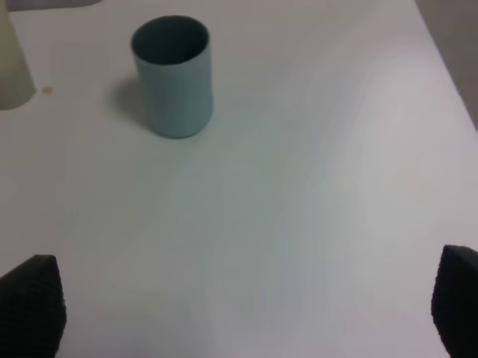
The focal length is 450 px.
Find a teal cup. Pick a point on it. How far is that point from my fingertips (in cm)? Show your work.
Where the fingertips would meet: pixel (254, 297), depth ≈ 12.0 cm
Teal cup: pixel (173, 74), depth ≈ 38.1 cm
Forward = object depth − fingertip depth = 38.1 − 12.0 = 26.1 cm
Right of the fingertips ≈ -5.8 cm
Down from the fingertips ≈ -12.1 cm
Total distance = √(forward² + right² + down²) = √(26.1² + (-5.8)² + (-12.1)²) = 29.3 cm
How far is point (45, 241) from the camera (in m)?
0.386
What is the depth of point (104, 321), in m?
0.341
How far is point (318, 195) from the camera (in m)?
0.408
